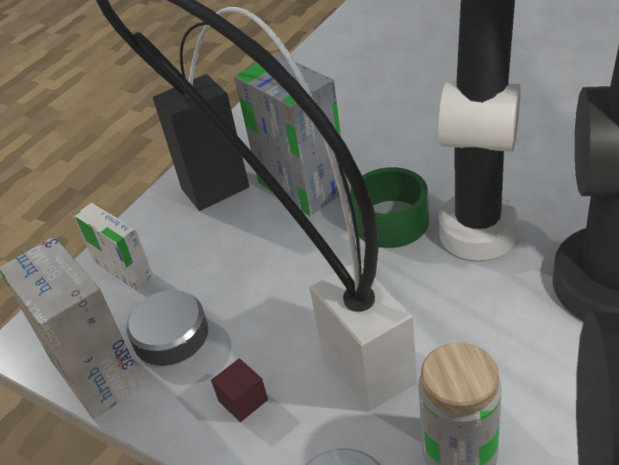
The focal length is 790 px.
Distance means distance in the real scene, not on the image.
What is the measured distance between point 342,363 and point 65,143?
178.0 cm

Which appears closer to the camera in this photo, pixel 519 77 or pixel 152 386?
pixel 152 386

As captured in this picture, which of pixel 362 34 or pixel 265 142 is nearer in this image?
pixel 265 142

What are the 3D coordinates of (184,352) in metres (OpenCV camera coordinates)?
(-0.132, 0.127, 0.839)

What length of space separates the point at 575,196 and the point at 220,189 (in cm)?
44.0

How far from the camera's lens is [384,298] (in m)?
0.738

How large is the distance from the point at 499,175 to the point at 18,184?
172.2 centimetres

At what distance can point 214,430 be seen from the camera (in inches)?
30.82

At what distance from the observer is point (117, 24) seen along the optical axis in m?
0.879

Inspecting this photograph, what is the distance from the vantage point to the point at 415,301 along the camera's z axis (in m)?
0.869

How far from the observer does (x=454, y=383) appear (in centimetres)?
63.7

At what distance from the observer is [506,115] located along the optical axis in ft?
2.538

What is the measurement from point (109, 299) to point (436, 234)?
1.296ft

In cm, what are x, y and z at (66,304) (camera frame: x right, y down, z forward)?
(-22.2, 6.6, 72.0)

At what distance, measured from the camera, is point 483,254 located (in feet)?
2.915

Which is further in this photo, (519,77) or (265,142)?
(519,77)

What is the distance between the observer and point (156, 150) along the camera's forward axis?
7.405 ft
